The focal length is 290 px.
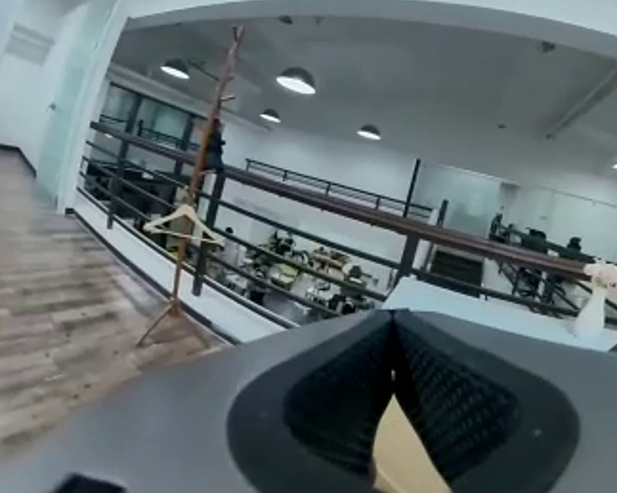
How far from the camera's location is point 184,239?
1.526 m

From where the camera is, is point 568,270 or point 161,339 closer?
point 568,270

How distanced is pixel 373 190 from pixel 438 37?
175.43 inches

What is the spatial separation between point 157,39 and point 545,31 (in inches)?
257.12

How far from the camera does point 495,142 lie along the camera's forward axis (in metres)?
5.223

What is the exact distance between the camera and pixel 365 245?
7.396 m

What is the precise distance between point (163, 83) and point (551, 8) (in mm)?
6826

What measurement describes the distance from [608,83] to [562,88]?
849 millimetres

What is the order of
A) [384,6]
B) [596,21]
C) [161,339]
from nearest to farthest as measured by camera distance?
[596,21] < [384,6] < [161,339]

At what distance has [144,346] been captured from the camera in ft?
5.028

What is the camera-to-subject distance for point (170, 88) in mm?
5715

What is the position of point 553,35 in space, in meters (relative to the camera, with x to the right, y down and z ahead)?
(1.206, -1.029, 0.847)

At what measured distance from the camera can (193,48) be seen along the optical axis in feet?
16.938

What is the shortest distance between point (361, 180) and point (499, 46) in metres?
4.900

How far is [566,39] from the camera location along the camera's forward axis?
2.689 ft

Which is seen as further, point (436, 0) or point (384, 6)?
point (384, 6)

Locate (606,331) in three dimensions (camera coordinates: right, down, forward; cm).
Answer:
(114.5, 44.3, 80.5)

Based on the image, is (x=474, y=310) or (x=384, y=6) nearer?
(x=474, y=310)

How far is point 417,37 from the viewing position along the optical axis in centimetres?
323.7

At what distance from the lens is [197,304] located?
6.438 feet

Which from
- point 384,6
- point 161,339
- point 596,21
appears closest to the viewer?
point 596,21

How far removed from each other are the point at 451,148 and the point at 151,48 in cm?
688.0

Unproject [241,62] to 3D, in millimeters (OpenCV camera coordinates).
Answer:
(-1758, -4099, 5906)
